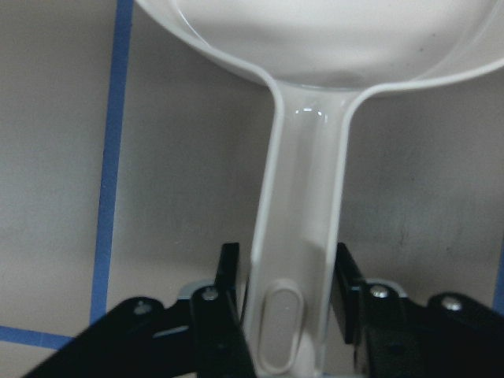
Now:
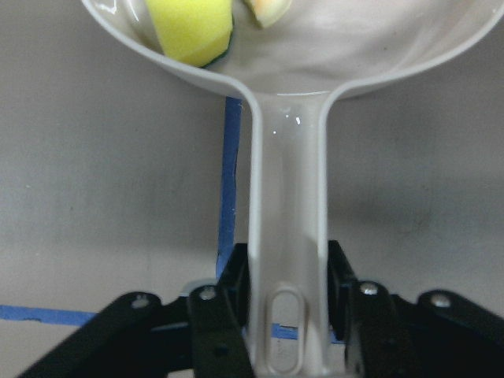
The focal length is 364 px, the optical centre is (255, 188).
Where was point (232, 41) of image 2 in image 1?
out of view
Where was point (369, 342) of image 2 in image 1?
on the gripper
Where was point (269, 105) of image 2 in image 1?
moved
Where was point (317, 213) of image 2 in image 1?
moved
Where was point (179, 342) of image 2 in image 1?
on the gripper
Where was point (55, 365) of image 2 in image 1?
on the gripper
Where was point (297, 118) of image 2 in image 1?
moved
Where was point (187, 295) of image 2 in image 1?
on the gripper
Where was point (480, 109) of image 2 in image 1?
out of view
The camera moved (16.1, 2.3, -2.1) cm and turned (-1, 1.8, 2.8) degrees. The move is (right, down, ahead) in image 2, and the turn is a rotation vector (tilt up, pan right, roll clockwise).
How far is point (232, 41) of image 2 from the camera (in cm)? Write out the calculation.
Match in image 1: out of view, so can't triangulate
Depth by eye ≈ 21.0 cm
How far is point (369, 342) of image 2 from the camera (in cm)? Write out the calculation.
Match in image 1: it moves with the camera, so can't triangulate
Depth by eye ≈ 8.3 cm
